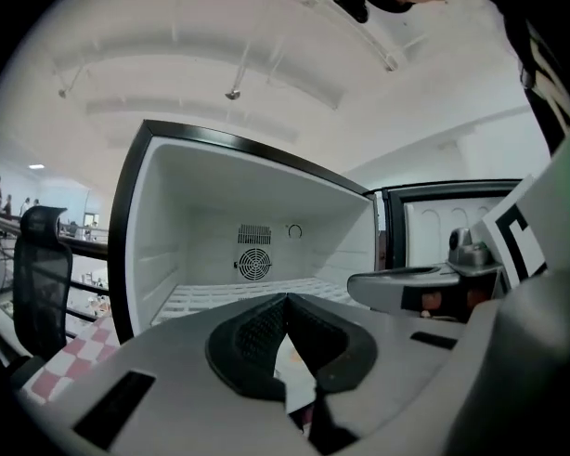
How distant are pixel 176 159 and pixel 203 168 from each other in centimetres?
3.5

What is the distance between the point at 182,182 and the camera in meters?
0.172

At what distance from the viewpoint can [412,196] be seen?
214mm

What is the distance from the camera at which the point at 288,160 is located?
17.7 cm

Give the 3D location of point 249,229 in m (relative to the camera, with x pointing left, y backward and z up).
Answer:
(0.091, -0.350, -0.005)

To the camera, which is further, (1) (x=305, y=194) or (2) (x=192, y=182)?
(1) (x=305, y=194)

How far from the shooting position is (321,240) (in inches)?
15.46

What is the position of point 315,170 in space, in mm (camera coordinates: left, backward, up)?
(-45, -199, 87)

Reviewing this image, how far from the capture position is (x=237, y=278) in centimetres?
32.4

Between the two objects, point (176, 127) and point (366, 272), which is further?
point (366, 272)

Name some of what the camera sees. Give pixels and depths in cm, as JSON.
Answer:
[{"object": "bare shelf", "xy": [222, 295], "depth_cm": 22.2}]

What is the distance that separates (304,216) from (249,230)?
154 mm

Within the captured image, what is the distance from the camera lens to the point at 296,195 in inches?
9.85

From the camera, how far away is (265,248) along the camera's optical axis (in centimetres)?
36.9

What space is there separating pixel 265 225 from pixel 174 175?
0.247m

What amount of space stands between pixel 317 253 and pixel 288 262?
0.091 meters

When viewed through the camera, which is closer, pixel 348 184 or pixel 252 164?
pixel 252 164

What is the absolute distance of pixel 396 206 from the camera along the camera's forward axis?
234 mm
